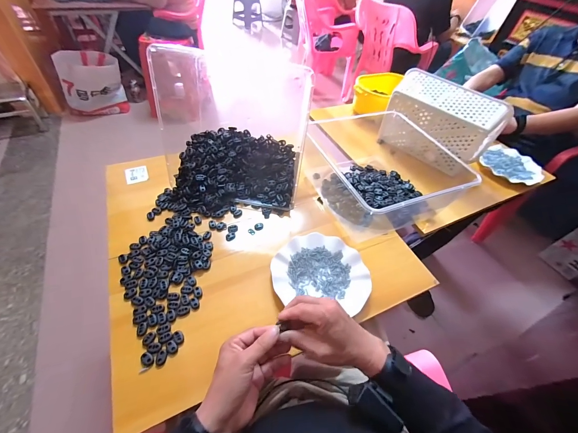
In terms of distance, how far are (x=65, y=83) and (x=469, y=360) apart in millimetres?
2543

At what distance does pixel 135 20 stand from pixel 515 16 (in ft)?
7.054

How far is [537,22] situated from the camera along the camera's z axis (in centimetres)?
119.0

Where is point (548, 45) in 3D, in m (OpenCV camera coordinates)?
(1.073, -0.706, 1.071)

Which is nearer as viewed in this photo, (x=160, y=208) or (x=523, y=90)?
(x=160, y=208)

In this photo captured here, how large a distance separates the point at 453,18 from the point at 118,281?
2.494m

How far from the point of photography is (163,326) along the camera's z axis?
1.399ft

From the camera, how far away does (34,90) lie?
5.422ft

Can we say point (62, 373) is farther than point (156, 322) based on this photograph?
Yes

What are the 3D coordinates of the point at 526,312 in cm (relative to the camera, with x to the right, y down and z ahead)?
(103.8, 42.1, 113.1)

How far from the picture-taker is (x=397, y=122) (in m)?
0.784

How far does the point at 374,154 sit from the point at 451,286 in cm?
74.2

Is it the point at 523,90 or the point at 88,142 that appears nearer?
the point at 523,90

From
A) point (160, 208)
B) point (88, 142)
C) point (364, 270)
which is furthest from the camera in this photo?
point (88, 142)

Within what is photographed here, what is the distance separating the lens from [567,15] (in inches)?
41.34

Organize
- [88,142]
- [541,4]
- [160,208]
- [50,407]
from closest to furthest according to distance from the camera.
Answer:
[160,208] < [50,407] < [541,4] < [88,142]

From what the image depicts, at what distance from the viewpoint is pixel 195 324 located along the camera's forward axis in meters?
0.440

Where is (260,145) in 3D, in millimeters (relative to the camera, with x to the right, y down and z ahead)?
(-73, -182, 661)

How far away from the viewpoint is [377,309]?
50.1 centimetres

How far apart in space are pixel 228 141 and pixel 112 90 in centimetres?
166.1

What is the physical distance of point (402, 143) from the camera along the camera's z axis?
2.658ft

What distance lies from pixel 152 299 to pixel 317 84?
2119 mm

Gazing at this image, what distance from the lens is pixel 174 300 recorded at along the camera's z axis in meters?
0.459
